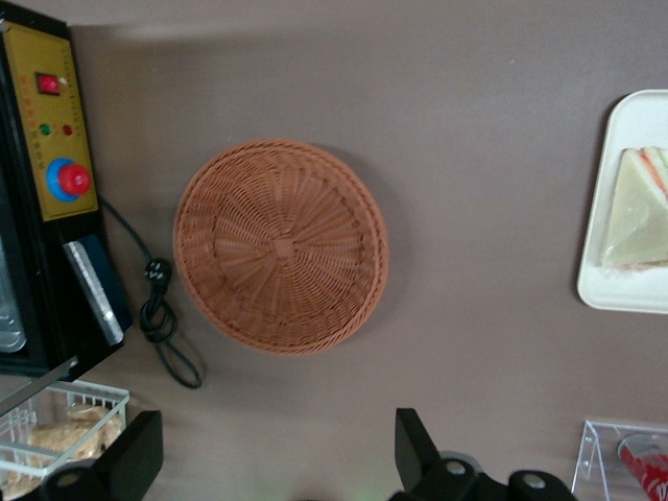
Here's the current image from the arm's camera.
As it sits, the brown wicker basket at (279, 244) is 2.2 in tall.
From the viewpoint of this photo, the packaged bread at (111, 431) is 26.8 in away.
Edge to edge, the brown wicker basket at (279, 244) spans 11.3 in.
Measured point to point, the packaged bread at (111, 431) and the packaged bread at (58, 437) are 2.9 in apart.
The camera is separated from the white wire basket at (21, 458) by 23.1 in.
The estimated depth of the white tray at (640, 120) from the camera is 18.3 in.
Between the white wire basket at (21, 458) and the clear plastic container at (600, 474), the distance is 33.2 in.
